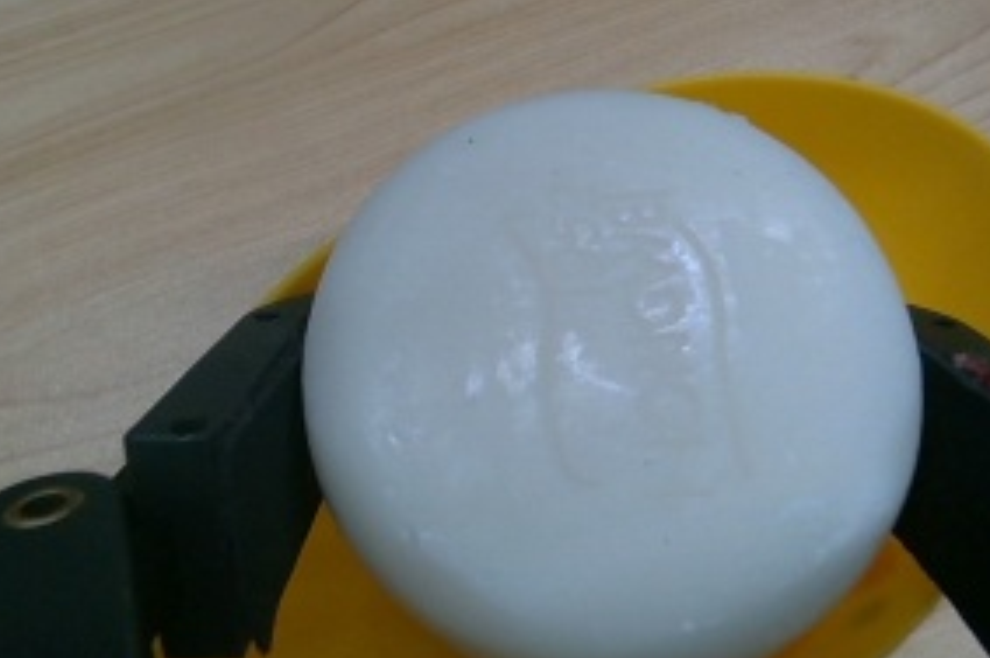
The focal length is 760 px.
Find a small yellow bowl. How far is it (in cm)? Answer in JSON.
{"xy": [942, 197], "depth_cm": 10.9}
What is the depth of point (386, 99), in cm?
17.0
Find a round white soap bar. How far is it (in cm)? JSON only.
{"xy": [613, 379], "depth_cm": 7.0}
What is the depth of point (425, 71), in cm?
17.3
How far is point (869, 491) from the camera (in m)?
0.068
